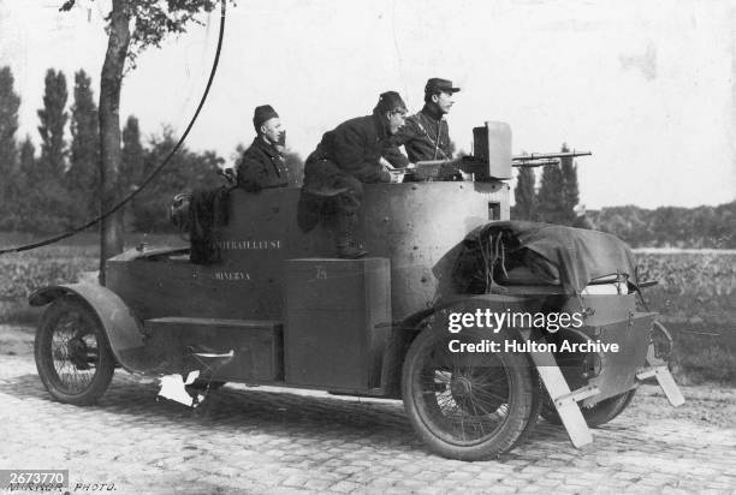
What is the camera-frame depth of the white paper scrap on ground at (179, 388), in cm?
717.6
